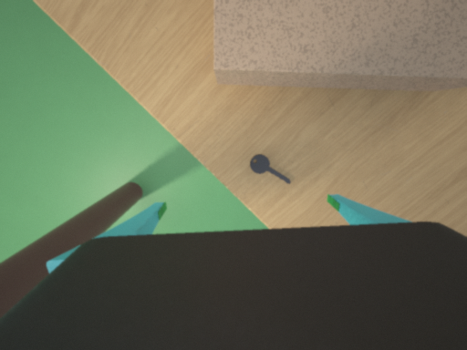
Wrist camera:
- How far must the arm move sideways so the gripper is aligned with the key?
(1) 3 cm to the right
(2) 3 cm to the left
- 1
- Operator here: in the gripper camera, should I jog up or down to aim at point (159, 108)?
(1) down
(2) up
- 2
- how far left-right is point (159, 108) relative to the hand
(1) 8 cm to the left
(2) 8 cm to the right
- 1
- Would a 4 cm advance of the TCP along its approach vector fall short of the key?
(1) No
(2) Yes
- 2
- Before grasping point (450, 146), does the gripper need to go left?
(1) Yes
(2) No
- 2
- how far do the fingers have to go forward to get to point (159, 108)
(1) 15 cm
(2) 24 cm
(3) 9 cm
- 3
- Which way, and how far, should the hand shift sideways to be centered on point (360, 183)?
(1) 13 cm to the left
(2) 13 cm to the right
- 2
